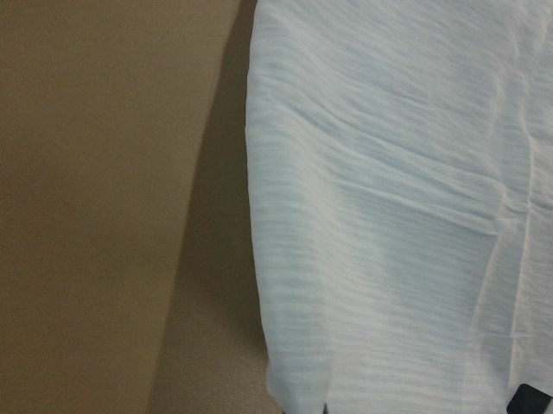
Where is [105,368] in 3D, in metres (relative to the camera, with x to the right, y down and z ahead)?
(-0.077, 0.072, 0.181)

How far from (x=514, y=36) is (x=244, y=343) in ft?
0.79

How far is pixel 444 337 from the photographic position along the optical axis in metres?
0.22

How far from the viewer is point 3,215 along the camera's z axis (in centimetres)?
17.1

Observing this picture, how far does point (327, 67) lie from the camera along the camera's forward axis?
205mm

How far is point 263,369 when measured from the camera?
7.91 inches

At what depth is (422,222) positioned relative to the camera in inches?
8.69

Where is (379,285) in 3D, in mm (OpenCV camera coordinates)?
(54, 41, 212)

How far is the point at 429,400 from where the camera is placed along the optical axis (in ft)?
0.71

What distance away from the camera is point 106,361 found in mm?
181

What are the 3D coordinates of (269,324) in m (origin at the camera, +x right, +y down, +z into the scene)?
(-0.003, 0.046, 0.160)

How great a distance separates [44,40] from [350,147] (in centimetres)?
15.0

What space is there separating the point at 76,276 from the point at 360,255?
0.14m

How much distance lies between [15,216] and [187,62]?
0.10 m

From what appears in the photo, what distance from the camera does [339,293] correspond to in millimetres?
203

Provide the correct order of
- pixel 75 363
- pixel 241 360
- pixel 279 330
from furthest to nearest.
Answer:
pixel 241 360
pixel 75 363
pixel 279 330

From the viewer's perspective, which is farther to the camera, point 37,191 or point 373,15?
point 373,15

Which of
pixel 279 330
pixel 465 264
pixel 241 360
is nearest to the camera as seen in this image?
pixel 279 330

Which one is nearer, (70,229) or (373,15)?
(70,229)

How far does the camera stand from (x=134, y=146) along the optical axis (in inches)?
7.34

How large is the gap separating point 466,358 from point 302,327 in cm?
12.5

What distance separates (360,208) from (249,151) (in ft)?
0.22

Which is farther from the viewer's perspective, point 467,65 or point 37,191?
point 467,65
